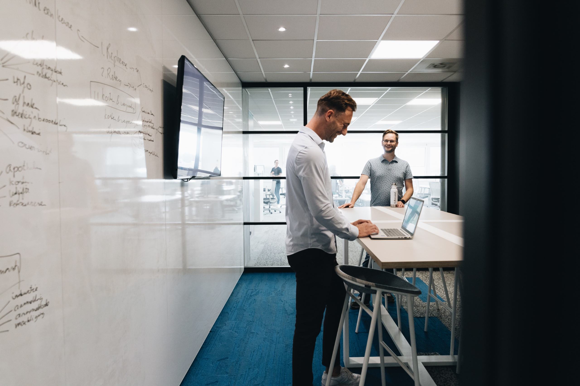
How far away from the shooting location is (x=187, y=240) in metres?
2.27

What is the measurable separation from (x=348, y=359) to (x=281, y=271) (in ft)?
7.74

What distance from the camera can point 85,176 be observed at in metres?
1.17

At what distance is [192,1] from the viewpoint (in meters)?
2.44

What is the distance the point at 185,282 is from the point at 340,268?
1.09 metres

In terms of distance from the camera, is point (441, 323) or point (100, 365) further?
point (441, 323)

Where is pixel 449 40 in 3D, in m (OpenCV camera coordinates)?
(1.52, -1.45, 3.12)

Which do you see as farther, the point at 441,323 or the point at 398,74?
the point at 398,74

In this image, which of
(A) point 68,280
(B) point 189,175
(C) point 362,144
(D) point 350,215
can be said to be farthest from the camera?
(C) point 362,144

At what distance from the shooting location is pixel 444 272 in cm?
448

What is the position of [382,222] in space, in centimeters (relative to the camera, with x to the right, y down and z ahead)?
(68, 22, 242)

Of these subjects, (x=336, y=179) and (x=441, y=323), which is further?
(x=336, y=179)

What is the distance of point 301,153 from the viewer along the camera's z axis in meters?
1.67

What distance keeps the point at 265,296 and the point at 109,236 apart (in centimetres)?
255

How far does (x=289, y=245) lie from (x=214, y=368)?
116 cm

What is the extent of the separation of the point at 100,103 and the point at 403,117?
13.8 ft

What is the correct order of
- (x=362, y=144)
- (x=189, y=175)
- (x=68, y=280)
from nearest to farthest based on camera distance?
(x=68, y=280)
(x=189, y=175)
(x=362, y=144)

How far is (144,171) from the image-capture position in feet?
5.35

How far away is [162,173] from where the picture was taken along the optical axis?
185cm

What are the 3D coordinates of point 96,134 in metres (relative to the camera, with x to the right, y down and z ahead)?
(-0.72, -0.22, 1.22)

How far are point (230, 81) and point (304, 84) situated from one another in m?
1.12

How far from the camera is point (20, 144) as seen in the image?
88 centimetres

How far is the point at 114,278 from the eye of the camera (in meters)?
1.34
